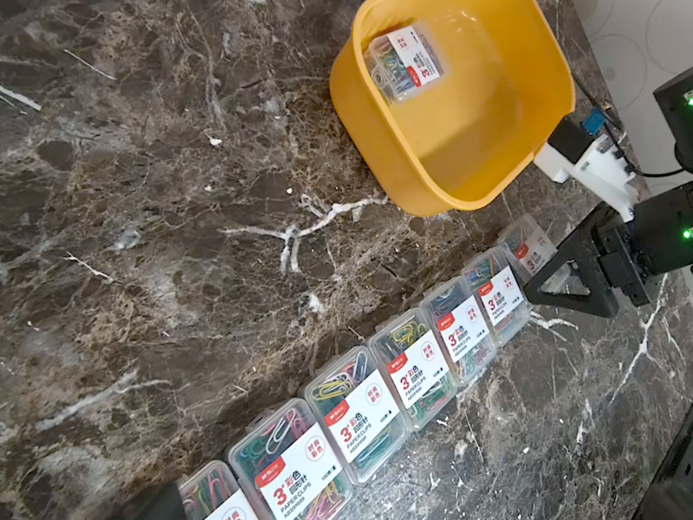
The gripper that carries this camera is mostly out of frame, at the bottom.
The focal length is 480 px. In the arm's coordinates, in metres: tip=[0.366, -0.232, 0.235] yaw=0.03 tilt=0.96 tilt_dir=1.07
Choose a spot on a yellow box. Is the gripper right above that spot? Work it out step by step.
Yellow box: pixel (443, 147)
Where the gripper would land: (181, 441)
Error right in the picture ≈ 0.190 m
Error up in the picture ≈ 0.225 m
Picture right, in the arm's axes = (cos(yaw), sin(yaw)) = (cos(0.03), sin(0.03)) = (1.000, 0.030)
Picture up, in the arm's axes = (-sin(yaw), cos(yaw)) = (-0.030, 1.000)
Move = error right · picture right + error up · picture up = 0.190 · (1.000, 0.030) + 0.225 · (-0.030, 1.000) = (0.183, 0.231) m
Goal = tip + move = (0.366, -0.232) + (0.183, 0.231) = (0.549, -0.001) m
Length of the move = √(0.183² + 0.231²) = 0.295 m
Lined up (within 0.02 m)? 0.295 ≥ 0.02, so no
